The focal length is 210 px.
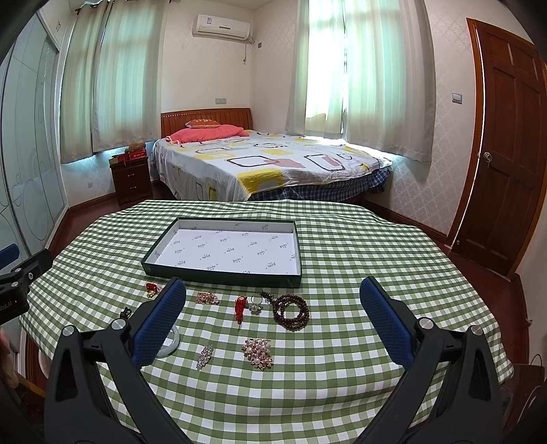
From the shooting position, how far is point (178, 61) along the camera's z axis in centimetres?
198.0

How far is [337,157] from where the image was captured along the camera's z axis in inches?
55.11

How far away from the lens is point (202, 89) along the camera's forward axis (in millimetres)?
2393

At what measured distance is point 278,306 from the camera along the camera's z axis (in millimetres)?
348

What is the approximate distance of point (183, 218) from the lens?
56.2cm

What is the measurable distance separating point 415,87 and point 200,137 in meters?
2.174

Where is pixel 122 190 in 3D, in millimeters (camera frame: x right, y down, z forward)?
(-1691, -343, 1902)

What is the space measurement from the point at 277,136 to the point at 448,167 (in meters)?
1.819

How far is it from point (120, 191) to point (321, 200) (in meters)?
2.126

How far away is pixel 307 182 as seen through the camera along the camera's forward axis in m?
1.044

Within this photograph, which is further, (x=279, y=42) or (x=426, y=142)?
(x=279, y=42)

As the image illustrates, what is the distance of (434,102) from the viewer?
110.7 centimetres

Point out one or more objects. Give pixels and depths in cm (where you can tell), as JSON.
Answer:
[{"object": "small ring", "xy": [254, 303]}, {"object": "dark green tray", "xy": [219, 274], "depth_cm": 37.6}, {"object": "dark bead bracelet", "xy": [291, 311]}, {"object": "pearl brooch", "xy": [258, 354], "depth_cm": 25.8}]

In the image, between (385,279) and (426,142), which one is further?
(426,142)

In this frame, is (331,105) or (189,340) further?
(331,105)

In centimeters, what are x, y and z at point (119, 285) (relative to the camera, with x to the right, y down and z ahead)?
(-33.2, 14.1, 35.1)

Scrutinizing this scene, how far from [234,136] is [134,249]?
221.3 cm

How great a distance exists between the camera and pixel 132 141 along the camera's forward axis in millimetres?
2000
